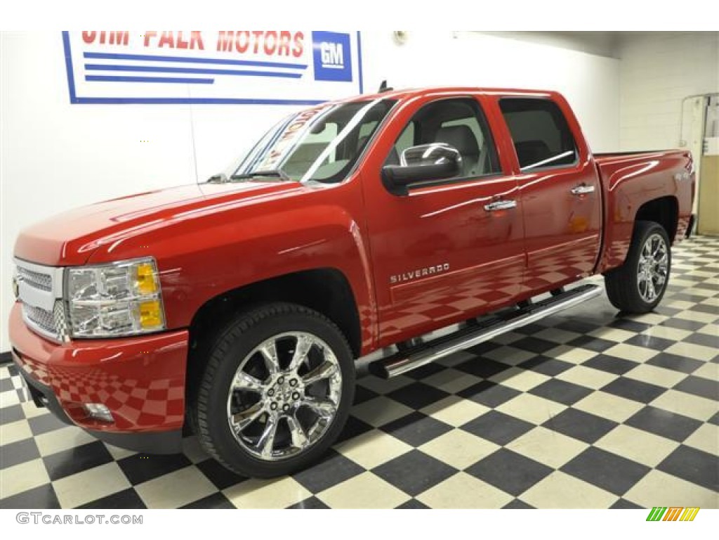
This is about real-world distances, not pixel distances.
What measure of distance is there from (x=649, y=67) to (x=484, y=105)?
7649mm

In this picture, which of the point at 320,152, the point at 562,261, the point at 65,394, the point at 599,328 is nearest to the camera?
the point at 65,394

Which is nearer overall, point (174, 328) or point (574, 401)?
point (174, 328)

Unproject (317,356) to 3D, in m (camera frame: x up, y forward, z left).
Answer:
(-0.36, 2.26, 0.18)

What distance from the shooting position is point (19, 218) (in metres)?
3.85

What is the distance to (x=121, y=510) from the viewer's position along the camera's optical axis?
206 centimetres

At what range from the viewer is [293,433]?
2.18 m

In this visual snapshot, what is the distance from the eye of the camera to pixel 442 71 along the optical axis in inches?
248

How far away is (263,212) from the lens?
2057mm

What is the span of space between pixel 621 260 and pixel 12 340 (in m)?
3.60

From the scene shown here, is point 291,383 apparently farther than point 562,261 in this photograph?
No

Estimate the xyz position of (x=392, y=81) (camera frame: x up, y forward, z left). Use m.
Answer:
(2.02, 5.81, -0.36)

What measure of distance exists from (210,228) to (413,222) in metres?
0.93

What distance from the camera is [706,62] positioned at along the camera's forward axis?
27.3ft

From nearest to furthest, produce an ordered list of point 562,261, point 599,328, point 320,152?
point 320,152 → point 562,261 → point 599,328

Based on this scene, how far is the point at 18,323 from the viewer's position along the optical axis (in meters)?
2.26

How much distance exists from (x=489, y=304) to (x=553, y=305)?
69cm

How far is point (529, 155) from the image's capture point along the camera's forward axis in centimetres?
312

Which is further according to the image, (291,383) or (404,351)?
(404,351)

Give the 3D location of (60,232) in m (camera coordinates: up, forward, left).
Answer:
(0.14, 2.02, 1.12)

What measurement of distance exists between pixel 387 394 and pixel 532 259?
1.11m

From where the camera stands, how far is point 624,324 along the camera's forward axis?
393 centimetres

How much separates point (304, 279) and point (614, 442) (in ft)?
4.89
